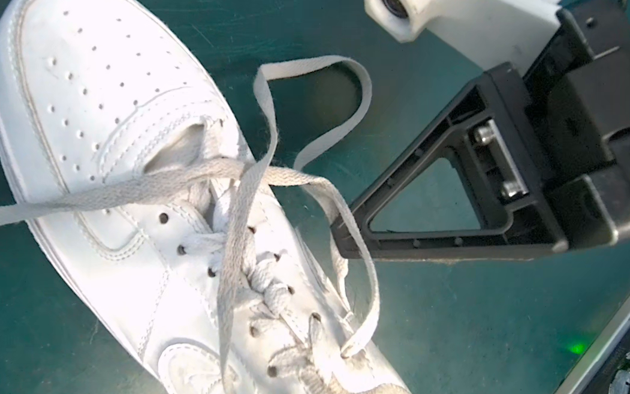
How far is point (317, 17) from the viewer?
0.25 metres

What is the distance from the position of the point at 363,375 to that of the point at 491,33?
134 millimetres

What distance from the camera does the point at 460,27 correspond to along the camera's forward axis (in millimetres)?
180

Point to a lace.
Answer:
[307,64]

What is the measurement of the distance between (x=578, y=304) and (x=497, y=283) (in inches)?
3.91

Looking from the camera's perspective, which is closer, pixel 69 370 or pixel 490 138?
pixel 490 138

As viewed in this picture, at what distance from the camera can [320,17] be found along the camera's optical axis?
0.25 metres

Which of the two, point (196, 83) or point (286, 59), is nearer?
point (196, 83)

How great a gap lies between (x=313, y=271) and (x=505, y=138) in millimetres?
82

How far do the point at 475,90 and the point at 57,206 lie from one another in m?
0.16

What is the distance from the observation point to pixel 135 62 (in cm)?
14.6

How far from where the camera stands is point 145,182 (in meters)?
0.14

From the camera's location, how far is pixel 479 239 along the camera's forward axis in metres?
0.15

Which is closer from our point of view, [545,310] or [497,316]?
[497,316]

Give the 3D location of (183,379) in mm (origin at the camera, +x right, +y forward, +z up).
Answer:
(-52, 152, -67)

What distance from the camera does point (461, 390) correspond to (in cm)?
29.9

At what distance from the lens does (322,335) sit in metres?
0.14

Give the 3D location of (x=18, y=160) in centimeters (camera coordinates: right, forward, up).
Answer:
(-11.3, 14.2, 1.3)
